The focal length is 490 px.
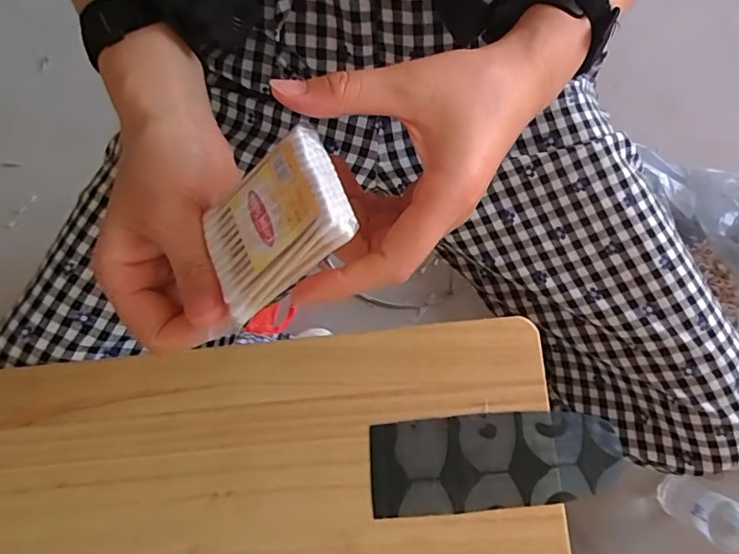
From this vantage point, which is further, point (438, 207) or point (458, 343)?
point (458, 343)

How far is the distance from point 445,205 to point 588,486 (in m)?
0.256

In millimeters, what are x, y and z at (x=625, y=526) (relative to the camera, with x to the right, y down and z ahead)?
(426, 408, 799)

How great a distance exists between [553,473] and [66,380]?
36.5cm

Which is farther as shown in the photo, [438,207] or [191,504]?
[191,504]

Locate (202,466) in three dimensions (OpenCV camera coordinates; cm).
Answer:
(-11.4, 13.2, 38.7)

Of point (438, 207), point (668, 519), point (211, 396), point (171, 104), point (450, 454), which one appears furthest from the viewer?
point (668, 519)

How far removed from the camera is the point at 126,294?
9.68 inches

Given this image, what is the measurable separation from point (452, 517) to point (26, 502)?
0.297 metres

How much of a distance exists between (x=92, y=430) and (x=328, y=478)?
176 millimetres

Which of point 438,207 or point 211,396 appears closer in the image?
point 438,207

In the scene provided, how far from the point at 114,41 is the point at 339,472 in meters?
0.303

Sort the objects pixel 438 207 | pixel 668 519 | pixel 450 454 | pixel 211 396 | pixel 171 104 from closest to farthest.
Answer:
pixel 438 207 → pixel 171 104 → pixel 450 454 → pixel 211 396 → pixel 668 519

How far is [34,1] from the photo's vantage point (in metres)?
1.495

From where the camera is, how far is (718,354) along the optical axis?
1.178 ft

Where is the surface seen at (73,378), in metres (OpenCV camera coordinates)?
(-0.216, 0.072, 0.413)

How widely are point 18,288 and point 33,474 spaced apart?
1.290 meters

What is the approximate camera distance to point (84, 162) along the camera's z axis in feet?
5.061

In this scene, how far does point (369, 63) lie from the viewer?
33.7 cm

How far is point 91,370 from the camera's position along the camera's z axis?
1.354 feet

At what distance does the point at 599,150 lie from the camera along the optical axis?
357mm

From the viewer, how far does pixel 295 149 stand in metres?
0.203

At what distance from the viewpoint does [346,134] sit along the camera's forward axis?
379 millimetres
